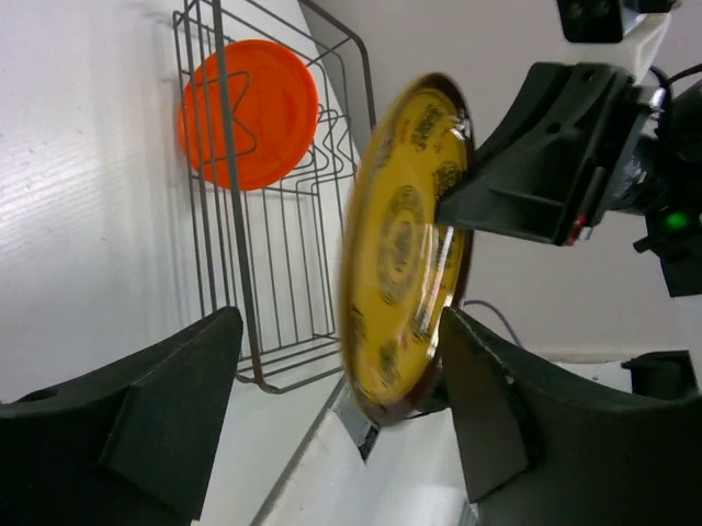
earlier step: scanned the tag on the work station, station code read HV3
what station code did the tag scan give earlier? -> the station code was HV3.
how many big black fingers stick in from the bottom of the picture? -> there are two of them.
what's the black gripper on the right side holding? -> it's holding a round yellow plate with dark patterns on it.
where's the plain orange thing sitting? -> it's in the wire rack.
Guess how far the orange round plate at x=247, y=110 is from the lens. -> around 41.7 cm
